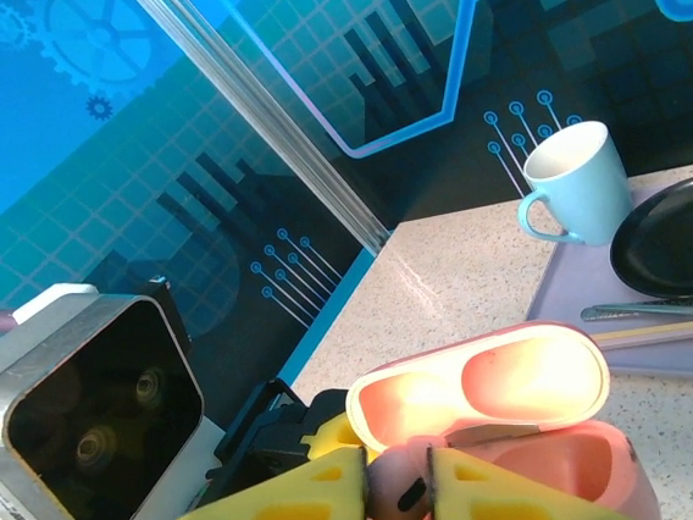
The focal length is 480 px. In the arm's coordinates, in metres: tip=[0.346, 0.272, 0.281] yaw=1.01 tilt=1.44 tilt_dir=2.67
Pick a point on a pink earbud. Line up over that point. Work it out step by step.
Pink earbud: at (392, 494)
Spot straight below the gripper: (399, 475)
Offset right in the picture ≈ 0.001 m
Offset up in the picture ≈ -0.008 m
Picture right, in the arm's axes = (cos(yaw), sin(yaw)) = (cos(1.01), sin(1.01)) = (0.532, 0.847)
Picture up, in the arm's axes = (-sin(yaw), cos(yaw)) = (-0.847, 0.532)
Move = offset right × picture right + offset up × picture up = 0.001 × (0.532, 0.847) + (-0.008) × (-0.847, 0.532) = (0.007, -0.003) m
New position = tip + move = (0.346, 0.272) + (0.007, -0.003) = (0.353, 0.269) m
Distance to move = √(0.007² + (-0.003)²) = 0.008 m
Lined up before moving (within 0.02 m)? 0.008 < 0.02, so yes
